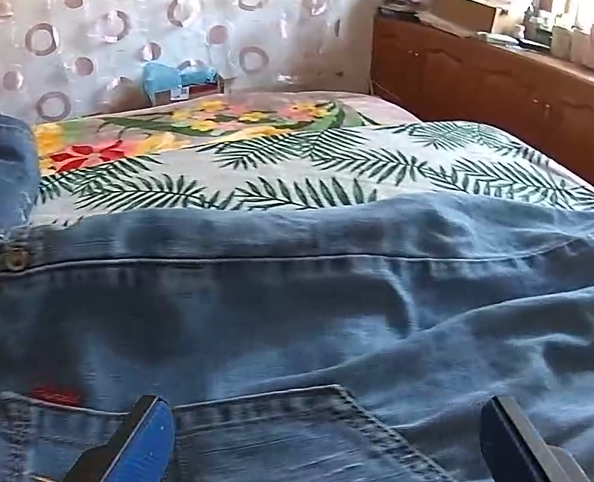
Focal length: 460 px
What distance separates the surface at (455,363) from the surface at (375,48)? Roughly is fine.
A straight line from the surface at (455,363) to the surface at (375,48) would be 2.2 metres long.

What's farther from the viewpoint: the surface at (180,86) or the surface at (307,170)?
Between the surface at (180,86) and the surface at (307,170), the more distant from the lens is the surface at (180,86).

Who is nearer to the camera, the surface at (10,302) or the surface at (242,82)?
Out of the surface at (10,302) and the surface at (242,82), closest to the camera is the surface at (10,302).

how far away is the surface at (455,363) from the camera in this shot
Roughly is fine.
From the lens, the surface at (455,363) is about 0.2 metres away.

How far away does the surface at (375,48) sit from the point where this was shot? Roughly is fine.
The surface at (375,48) is at a depth of 2.1 metres.

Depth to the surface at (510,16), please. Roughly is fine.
Measured from the camera, the surface at (510,16) is 1.5 metres away.

